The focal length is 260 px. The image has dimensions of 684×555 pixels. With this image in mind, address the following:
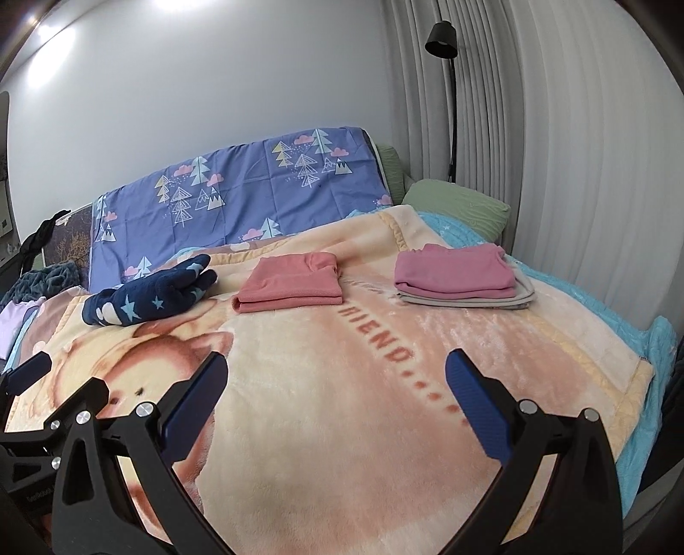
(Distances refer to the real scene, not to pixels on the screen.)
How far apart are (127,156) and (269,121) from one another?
821 mm

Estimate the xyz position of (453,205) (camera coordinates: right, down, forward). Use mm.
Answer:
(443, -272, 905)

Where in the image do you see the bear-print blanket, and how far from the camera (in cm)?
[342,376], 29.0 cm

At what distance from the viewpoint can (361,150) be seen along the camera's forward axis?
3.938 feet

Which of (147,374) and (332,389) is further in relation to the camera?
(147,374)

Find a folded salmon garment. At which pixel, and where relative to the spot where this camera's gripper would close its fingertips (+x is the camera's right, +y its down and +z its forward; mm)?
(295, 283), offset (-79, -24, 355)

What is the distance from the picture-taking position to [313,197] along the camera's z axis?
113.6 cm

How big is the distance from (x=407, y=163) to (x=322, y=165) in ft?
1.88

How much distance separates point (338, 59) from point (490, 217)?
49.35 inches

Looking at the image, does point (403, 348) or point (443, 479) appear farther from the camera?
point (403, 348)

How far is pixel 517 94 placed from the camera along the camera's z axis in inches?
24.68

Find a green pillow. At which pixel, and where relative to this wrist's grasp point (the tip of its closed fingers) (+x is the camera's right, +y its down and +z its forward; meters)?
[462, 203], offset (0.465, -0.312, 0.745)

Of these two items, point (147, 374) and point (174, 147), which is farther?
point (174, 147)

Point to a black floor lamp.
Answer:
(444, 43)

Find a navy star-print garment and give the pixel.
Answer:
[149, 299]

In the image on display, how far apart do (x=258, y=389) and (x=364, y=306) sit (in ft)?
0.68

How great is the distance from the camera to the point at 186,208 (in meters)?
1.01

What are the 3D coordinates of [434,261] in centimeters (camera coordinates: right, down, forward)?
(17.0, -2.8, 43.9)

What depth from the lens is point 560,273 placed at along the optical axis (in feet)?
2.27

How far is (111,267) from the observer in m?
0.86

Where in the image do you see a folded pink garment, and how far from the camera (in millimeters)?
(455,268), 409 millimeters

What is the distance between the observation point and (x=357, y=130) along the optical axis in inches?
47.52

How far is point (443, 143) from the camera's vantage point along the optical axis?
44.59 inches
